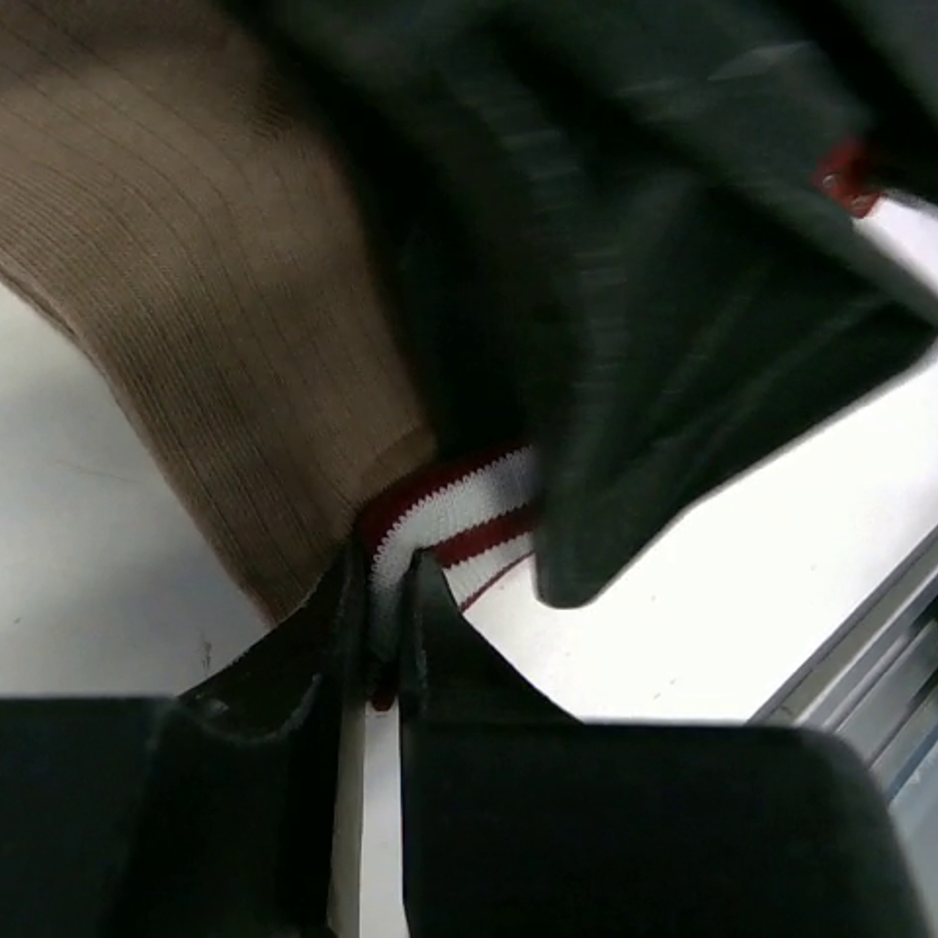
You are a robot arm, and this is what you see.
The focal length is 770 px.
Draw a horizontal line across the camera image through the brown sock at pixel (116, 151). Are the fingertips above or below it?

below

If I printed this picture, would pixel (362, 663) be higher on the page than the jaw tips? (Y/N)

N

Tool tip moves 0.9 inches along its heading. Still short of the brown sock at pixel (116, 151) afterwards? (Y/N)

Y

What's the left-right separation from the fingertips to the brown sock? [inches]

left by 1.9 inches

